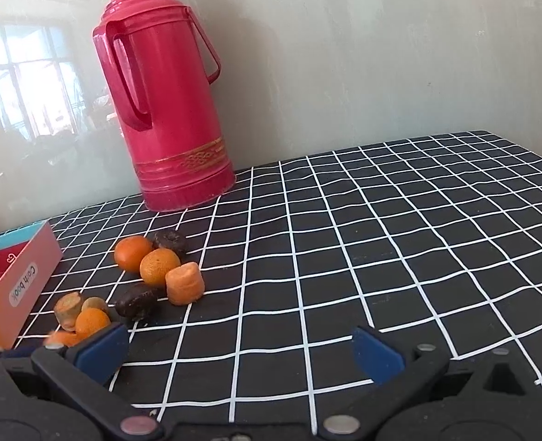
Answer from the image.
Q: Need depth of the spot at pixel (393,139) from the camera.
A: 60.2 centimeters
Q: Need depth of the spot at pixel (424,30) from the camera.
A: 51.8 centimeters
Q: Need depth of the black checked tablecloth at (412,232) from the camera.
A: 31.7 centimeters
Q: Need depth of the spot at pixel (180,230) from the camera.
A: 42.2 centimeters
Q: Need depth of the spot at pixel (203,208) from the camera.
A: 46.7 centimeters
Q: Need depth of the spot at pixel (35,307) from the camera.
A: 31.7 centimeters
